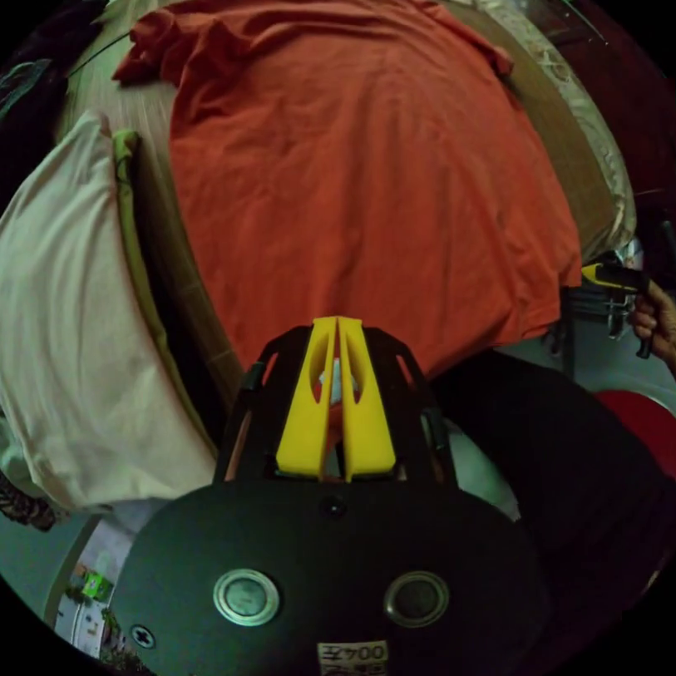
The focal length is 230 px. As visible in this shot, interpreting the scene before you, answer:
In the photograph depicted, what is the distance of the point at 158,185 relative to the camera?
0.696ft

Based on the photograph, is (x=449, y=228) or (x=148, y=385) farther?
(x=449, y=228)

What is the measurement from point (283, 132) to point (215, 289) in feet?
0.736

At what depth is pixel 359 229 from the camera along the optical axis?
0.277 metres

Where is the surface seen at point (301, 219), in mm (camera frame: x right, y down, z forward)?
(-44, -145, 261)

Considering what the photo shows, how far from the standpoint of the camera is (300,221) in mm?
262

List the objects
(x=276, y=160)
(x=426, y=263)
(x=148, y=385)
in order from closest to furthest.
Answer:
1. (x=148, y=385)
2. (x=276, y=160)
3. (x=426, y=263)

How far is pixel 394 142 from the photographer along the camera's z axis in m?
0.261

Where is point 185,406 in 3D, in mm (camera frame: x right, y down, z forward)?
(-165, 76, 217)

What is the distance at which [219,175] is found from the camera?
0.738 ft

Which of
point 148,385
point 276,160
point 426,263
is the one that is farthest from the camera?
point 426,263

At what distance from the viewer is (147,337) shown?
186 millimetres

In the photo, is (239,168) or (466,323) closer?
(239,168)

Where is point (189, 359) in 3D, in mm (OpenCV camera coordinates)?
(-185, 29, 256)

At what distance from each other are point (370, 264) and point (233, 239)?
0.568 feet

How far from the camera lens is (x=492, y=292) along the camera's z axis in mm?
323

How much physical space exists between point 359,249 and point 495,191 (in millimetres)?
280

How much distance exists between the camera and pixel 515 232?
0.322m

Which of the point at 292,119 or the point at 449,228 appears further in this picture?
the point at 449,228

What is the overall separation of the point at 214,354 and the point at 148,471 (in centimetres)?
17.5

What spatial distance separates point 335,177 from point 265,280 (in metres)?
0.161

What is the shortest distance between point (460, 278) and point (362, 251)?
15.5 centimetres

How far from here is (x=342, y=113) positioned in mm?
231
